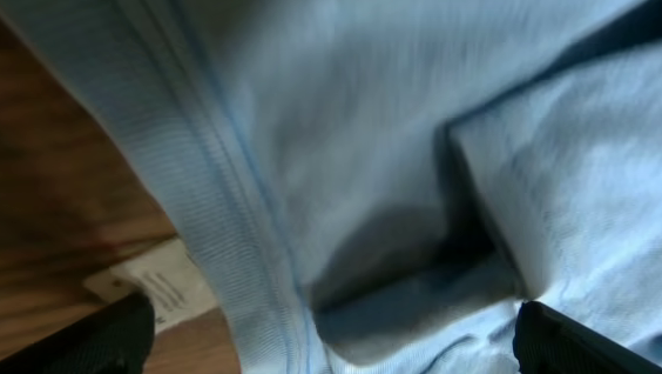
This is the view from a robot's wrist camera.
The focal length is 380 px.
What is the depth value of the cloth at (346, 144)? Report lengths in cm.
around 7.8 centimeters

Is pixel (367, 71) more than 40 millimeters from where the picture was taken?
yes

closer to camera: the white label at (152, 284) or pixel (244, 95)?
pixel (244, 95)

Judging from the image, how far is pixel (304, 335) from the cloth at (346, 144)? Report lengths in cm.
around 6.6 centimeters

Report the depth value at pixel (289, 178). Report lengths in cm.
around 8.1 centimeters

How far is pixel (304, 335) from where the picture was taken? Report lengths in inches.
around 4.5 inches

